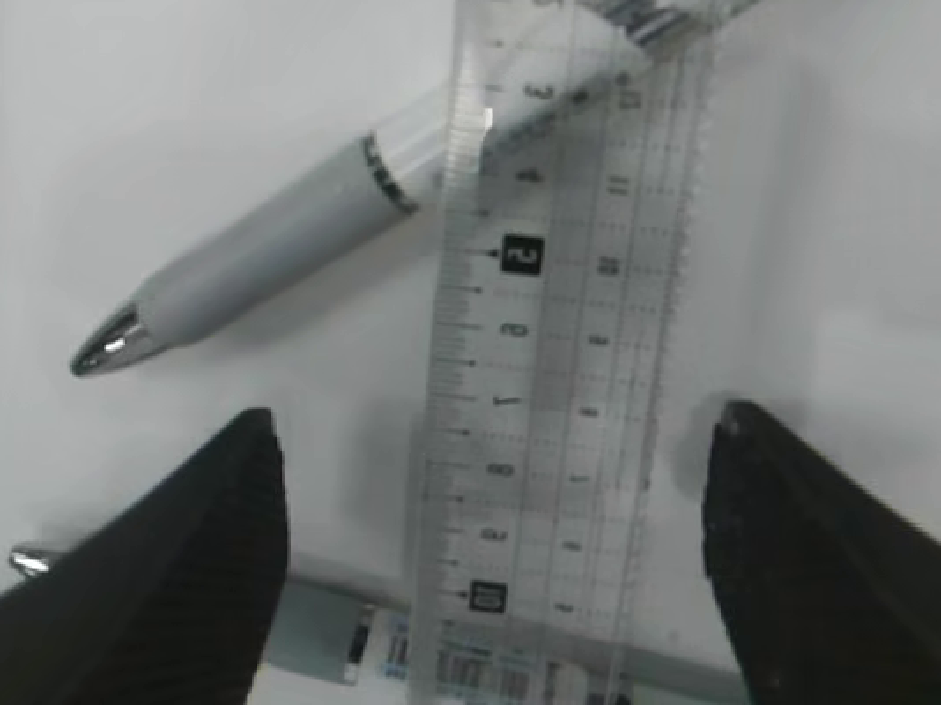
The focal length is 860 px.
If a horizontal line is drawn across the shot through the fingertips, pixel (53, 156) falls above it.
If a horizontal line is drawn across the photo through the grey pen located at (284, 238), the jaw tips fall below it.
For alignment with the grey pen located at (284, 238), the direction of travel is left.
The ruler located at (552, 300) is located 2.4 cm from the end effector's fingertips.
